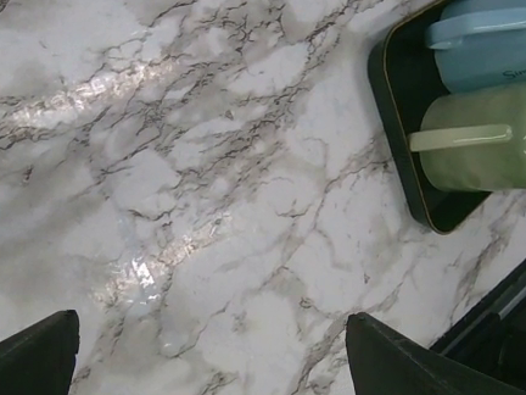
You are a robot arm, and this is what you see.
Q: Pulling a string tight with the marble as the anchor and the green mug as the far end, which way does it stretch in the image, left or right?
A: Right
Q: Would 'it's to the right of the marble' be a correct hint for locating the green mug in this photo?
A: Yes
